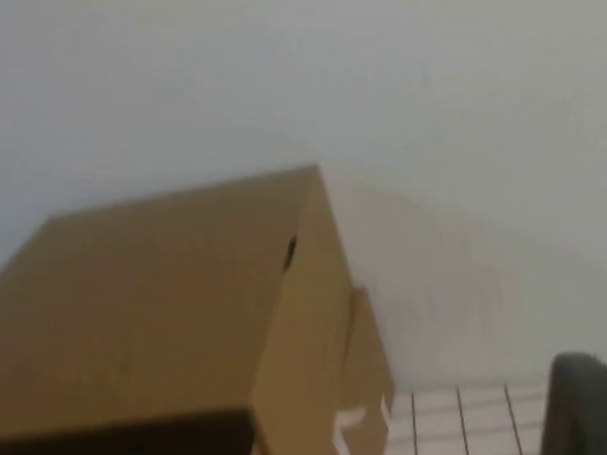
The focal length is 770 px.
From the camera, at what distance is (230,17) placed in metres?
0.578

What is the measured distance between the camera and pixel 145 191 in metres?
0.672

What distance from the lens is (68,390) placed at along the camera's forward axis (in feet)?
1.454

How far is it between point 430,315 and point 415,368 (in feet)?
0.229

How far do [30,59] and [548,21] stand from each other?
39.2 centimetres

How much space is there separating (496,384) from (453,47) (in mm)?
351

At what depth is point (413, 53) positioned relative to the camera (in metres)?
0.576

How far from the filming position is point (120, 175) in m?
0.666

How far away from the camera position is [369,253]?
0.679 metres

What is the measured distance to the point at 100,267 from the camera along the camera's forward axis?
57.4cm

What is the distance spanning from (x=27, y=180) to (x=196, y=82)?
18.7 centimetres

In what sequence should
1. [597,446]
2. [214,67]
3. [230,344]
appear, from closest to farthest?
[597,446] → [230,344] → [214,67]

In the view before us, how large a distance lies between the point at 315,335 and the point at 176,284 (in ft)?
0.330

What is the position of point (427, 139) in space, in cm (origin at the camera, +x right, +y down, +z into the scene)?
(9.8, -6.9, 61.5)

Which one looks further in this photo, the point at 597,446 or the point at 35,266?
the point at 35,266

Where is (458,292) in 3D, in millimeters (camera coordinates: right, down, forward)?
(139, 58, 692)

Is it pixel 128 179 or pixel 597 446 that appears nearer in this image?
pixel 597 446

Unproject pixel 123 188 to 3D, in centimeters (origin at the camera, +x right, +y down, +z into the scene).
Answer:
(-15.6, -3.4, 67.3)

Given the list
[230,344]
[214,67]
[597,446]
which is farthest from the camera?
[214,67]

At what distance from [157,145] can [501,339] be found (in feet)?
1.171

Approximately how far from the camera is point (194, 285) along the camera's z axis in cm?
51.3

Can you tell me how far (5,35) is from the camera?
0.609m

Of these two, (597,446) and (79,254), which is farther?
(79,254)
